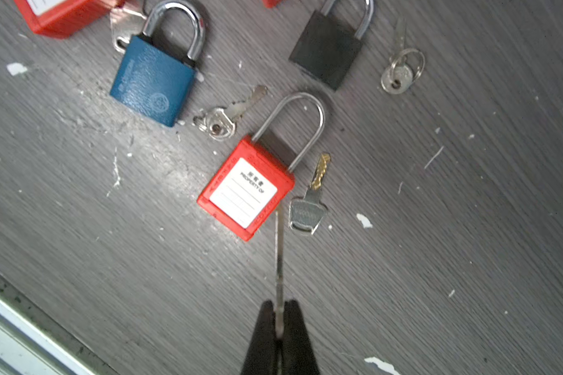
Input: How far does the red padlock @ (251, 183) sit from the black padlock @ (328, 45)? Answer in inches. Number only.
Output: 3.2
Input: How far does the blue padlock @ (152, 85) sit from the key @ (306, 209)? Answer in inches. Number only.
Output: 4.5
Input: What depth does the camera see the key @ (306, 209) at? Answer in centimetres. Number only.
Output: 17.9
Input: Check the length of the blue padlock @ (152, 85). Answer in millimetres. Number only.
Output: 62
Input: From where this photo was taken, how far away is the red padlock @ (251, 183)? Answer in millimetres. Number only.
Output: 156
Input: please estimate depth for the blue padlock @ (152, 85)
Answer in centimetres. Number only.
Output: 15.1
